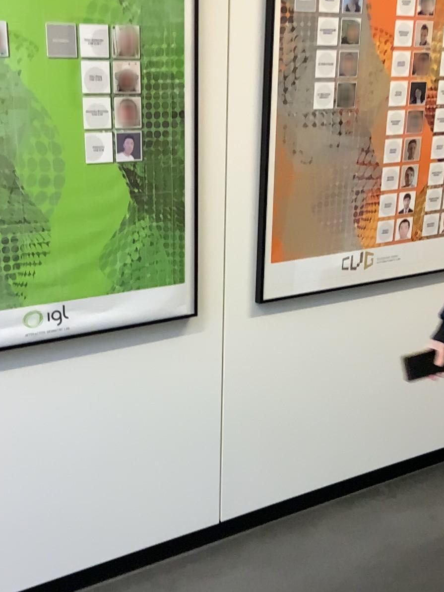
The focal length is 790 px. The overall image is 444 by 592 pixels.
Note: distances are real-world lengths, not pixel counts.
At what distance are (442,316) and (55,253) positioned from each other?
1.06m

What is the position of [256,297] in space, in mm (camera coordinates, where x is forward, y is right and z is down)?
(2483, 109, 6)

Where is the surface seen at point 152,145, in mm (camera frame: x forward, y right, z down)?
(2140, -186, -403)

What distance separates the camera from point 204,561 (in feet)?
8.39

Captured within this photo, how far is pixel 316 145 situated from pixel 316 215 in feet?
0.72

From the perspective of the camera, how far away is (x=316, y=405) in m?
2.75

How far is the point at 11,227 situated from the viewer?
6.52 ft

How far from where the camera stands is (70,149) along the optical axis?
2024mm

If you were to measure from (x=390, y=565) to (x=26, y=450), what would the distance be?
1241 millimetres

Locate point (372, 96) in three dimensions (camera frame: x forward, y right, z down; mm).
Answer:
(2492, 468, -620)

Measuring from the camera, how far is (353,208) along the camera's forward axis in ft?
8.42

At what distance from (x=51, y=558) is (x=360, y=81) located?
1.72m

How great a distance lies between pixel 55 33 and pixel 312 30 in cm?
77

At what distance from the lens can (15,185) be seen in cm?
196

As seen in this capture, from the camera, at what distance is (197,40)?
2.14 metres

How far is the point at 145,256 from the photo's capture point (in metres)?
2.21

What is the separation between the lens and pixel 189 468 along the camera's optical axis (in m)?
2.52
